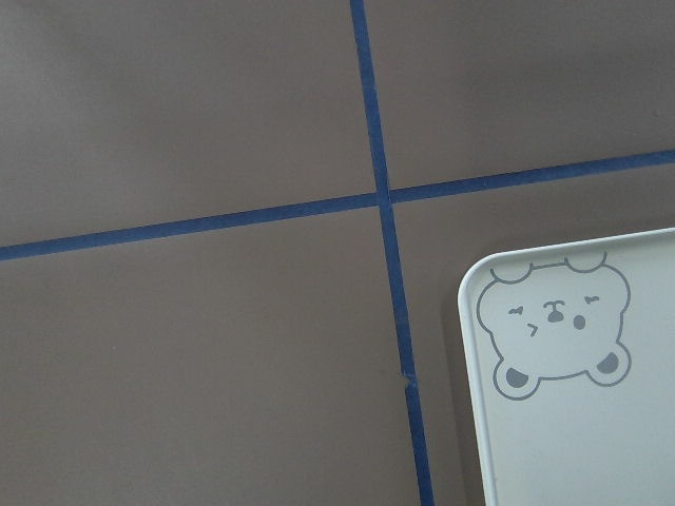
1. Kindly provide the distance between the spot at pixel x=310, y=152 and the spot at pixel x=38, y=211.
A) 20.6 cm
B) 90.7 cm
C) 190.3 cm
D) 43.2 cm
A
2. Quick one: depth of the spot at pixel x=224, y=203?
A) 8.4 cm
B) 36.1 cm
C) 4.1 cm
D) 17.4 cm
B
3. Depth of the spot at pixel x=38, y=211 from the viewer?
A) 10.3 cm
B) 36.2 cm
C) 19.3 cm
B
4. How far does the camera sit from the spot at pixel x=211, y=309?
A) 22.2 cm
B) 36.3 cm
B
